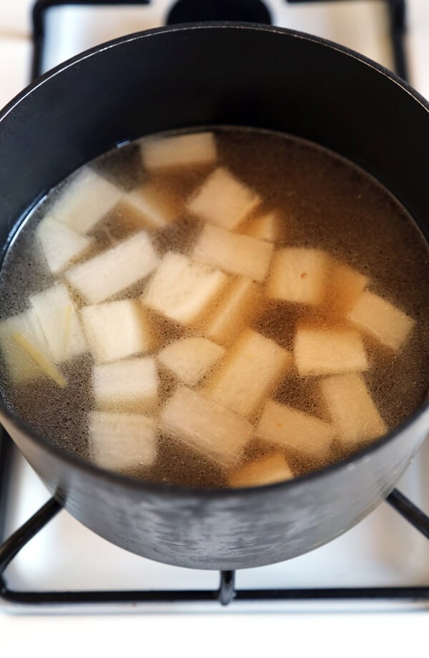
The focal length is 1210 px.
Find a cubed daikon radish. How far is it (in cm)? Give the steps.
Position in the image: (114, 268)
Edges: (76, 288), (153, 248)
Apparent size = √((153 - 76)² + (288 - 248)²) = 87 px
Physical size ≈ 3.6 cm
Distance from the camera = focal length × physical size / apparent size = 1210 × 3.6 / 87 = 50.1 cm
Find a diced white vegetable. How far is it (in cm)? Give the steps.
Position in the image: (206, 426)
Edges: (166, 402), (242, 449)
Apparent size = √((242 - 166)² + (449 - 402)²) = 89 px
Physical size ≈ 3.3 cm
Distance from the camera = focal length × physical size / apparent size = 1210 × 3.3 / 89 = 44.9 cm
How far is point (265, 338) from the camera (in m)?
0.47
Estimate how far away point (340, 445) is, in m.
0.45
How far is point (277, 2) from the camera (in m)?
0.57
